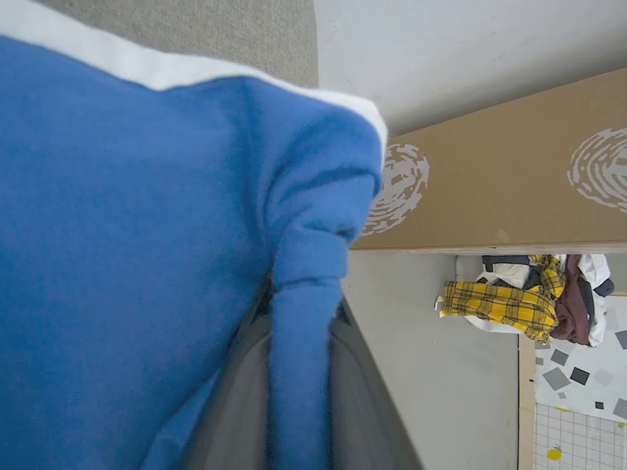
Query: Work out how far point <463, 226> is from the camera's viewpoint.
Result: approx. 59.5cm
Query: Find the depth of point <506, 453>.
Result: approx. 139.2cm
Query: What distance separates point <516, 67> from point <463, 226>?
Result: approx. 27.0cm
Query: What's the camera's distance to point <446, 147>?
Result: approx. 61.1cm
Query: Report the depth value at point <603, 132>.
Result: approx. 45.7cm
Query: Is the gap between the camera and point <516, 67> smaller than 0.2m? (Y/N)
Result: N
